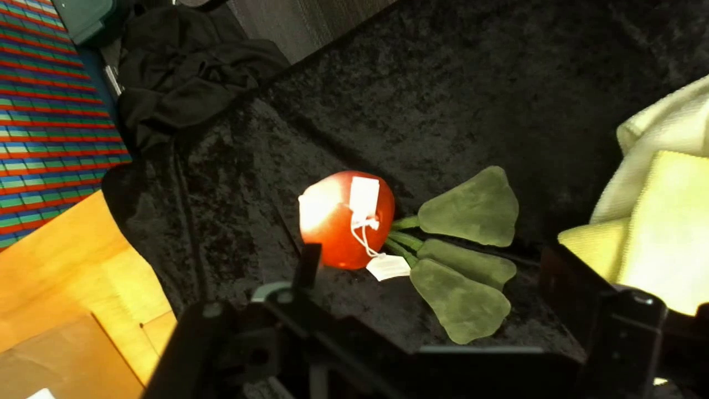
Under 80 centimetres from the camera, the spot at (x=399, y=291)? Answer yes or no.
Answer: yes
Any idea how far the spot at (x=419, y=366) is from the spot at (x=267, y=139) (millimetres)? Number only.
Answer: 320
